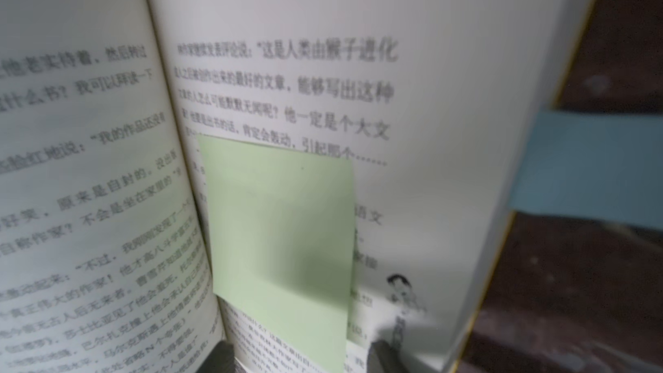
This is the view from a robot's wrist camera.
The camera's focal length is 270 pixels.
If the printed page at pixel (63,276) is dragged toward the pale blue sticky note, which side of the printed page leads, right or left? Right
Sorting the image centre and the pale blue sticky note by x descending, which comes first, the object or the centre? The object
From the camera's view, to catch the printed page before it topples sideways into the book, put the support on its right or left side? Right
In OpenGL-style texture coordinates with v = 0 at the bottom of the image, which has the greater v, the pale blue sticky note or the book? The book
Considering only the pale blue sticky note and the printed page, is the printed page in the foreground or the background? The background
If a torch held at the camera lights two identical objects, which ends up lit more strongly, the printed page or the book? The book
